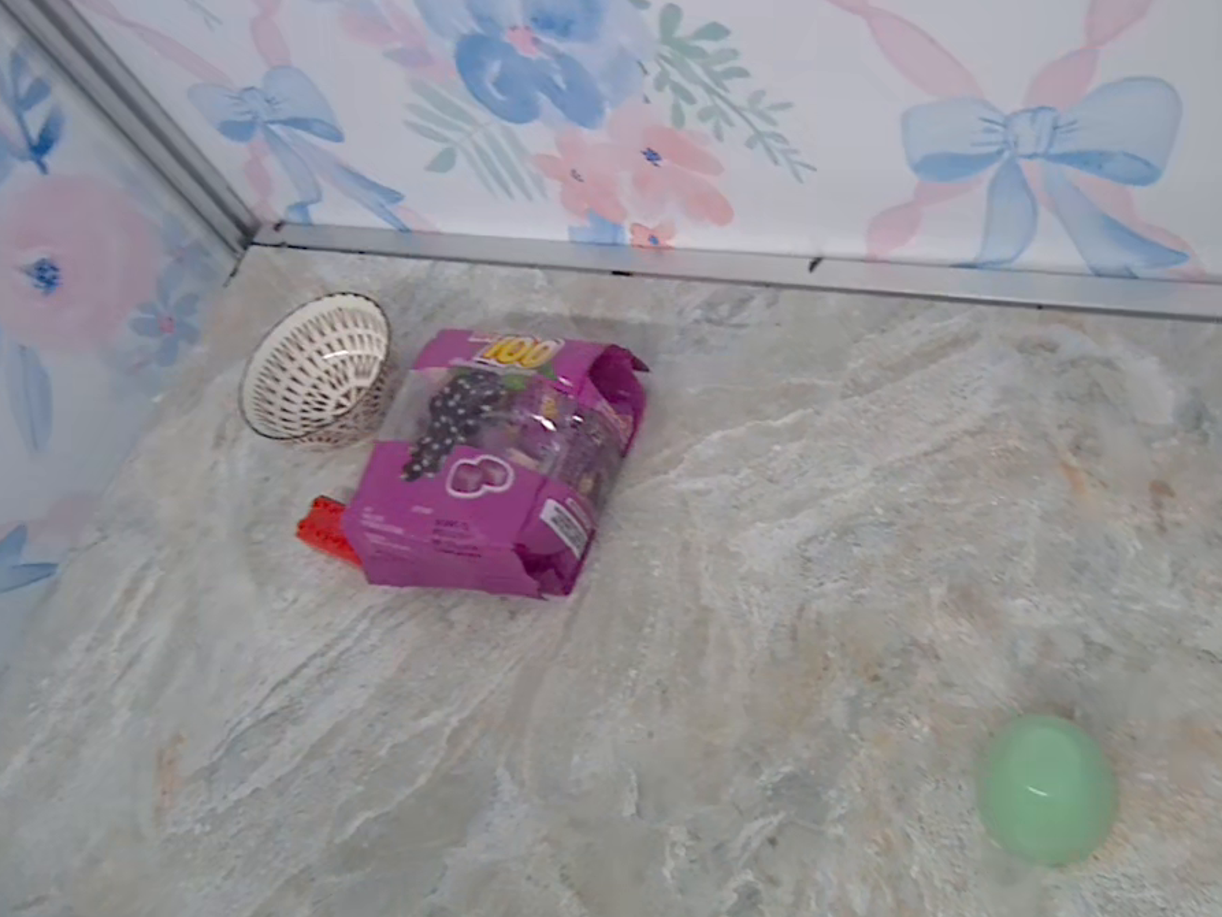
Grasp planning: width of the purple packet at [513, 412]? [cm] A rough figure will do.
14 centimetres
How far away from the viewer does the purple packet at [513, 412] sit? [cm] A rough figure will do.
53 centimetres
